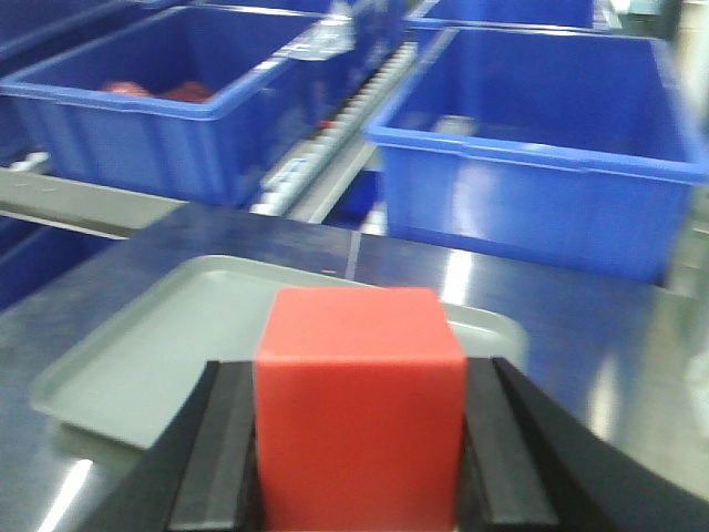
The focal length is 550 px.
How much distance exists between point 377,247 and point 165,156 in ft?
0.99

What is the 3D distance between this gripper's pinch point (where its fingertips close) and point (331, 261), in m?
0.50

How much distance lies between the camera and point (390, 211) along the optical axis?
671mm

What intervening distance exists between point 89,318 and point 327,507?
0.51 meters

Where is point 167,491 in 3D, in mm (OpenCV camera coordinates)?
(-26, 35, 78)

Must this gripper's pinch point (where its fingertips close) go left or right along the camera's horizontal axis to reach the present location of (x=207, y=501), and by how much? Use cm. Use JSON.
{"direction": "left", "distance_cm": 2.1}

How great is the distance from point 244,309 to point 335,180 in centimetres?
38.7

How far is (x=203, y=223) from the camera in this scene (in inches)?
27.54

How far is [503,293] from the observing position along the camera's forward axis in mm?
556

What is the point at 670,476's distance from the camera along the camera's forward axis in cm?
38.4

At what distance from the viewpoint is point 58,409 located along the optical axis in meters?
0.42

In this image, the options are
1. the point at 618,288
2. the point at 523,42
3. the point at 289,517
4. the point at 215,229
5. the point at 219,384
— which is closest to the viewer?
the point at 289,517

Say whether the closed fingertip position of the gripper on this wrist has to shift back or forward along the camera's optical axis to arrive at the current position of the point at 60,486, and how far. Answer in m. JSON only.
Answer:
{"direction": "forward", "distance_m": 0.243}

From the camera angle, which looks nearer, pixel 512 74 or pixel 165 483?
pixel 165 483

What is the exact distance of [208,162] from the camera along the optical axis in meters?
0.66

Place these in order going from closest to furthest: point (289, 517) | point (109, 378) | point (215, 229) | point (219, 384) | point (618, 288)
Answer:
point (289, 517)
point (219, 384)
point (109, 378)
point (618, 288)
point (215, 229)

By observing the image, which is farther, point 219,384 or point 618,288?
point 618,288

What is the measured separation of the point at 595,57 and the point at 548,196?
0.40 m

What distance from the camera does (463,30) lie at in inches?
36.47

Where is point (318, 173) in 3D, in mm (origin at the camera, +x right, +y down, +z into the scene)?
(-59, -118, 887)

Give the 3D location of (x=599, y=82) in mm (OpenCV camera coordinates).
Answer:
(390, -262, 889)

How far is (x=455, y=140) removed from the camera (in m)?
0.59

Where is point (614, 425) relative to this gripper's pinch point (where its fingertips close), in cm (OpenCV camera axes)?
(19.5, 10.4, 29.8)

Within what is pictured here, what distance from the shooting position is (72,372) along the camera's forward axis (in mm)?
449

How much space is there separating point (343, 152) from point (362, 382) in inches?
36.87

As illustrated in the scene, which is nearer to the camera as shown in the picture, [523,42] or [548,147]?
[548,147]

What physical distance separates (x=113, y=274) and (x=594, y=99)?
76.6 centimetres
